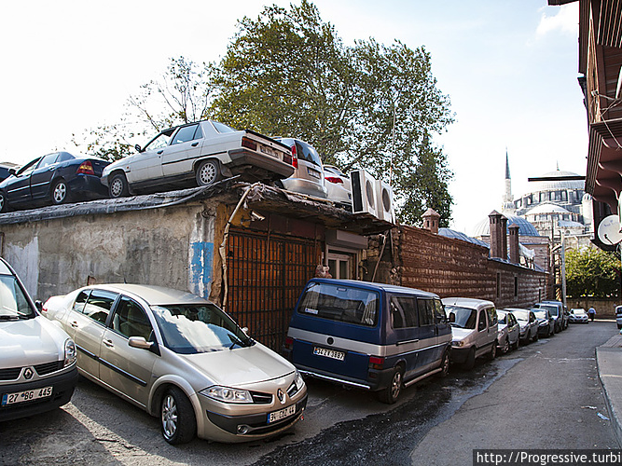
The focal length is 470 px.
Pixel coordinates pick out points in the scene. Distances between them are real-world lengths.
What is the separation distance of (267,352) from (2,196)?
34.0 feet

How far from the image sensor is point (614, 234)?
11.8m

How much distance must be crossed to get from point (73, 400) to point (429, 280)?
41.7ft

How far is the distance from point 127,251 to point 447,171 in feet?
65.6

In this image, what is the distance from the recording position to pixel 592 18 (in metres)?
7.49

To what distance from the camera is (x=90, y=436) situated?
495cm

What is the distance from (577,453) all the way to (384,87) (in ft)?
68.1

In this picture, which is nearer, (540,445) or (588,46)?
(540,445)

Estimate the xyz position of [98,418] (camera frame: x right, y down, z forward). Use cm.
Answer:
(-246, 215, 544)

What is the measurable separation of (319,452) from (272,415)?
66 centimetres

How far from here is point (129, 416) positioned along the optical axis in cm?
563

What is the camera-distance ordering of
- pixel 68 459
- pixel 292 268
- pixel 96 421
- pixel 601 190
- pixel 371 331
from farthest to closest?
pixel 601 190 → pixel 292 268 → pixel 371 331 → pixel 96 421 → pixel 68 459

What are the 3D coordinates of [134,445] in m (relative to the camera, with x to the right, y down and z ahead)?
(-1.84, 2.21, 4.91)

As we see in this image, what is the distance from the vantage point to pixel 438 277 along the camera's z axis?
17483mm

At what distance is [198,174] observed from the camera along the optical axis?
944cm

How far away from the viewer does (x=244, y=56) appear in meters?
23.1

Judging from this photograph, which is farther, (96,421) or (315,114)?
(315,114)

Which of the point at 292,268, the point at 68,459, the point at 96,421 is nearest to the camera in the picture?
the point at 68,459

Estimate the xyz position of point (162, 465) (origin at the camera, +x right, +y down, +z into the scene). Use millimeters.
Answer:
(-1411, 2213, 4477)

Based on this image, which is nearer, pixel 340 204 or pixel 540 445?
pixel 540 445

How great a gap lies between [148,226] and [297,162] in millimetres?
3613

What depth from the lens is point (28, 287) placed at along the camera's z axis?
10.7 meters

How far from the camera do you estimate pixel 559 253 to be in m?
63.4
